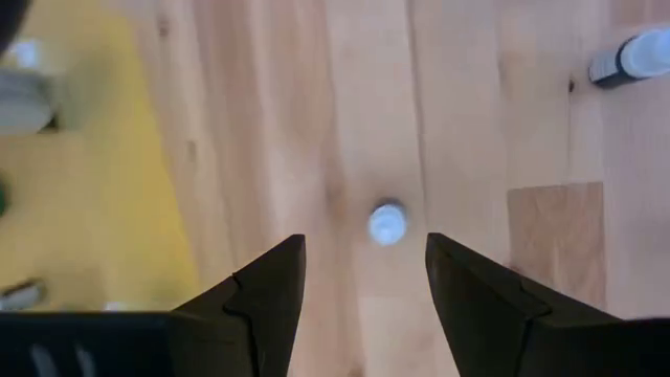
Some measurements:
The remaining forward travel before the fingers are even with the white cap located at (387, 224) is 5 centimeters.
